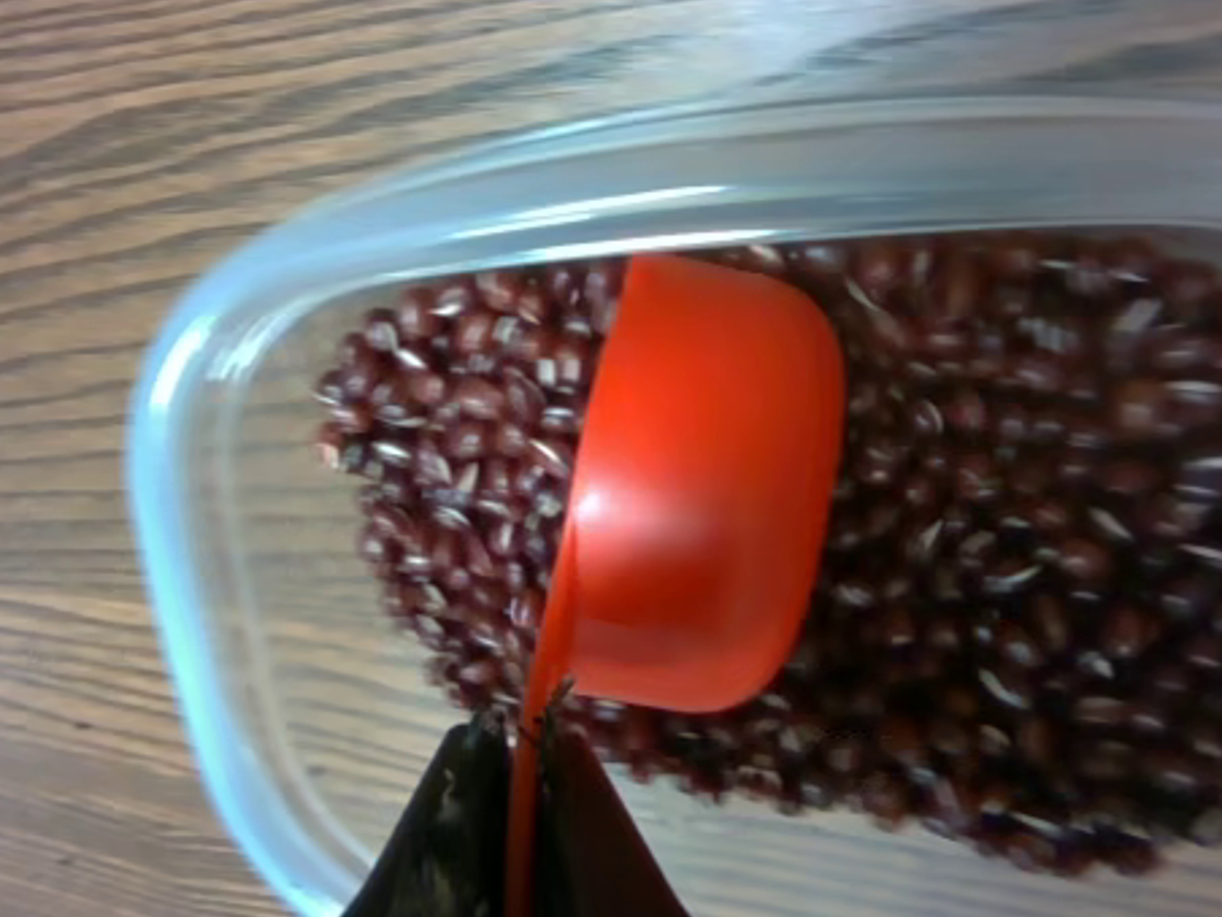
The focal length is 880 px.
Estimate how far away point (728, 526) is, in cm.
10.2
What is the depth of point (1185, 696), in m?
0.115
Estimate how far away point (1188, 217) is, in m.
0.132
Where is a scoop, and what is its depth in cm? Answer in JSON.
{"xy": [717, 404], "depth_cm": 10.2}
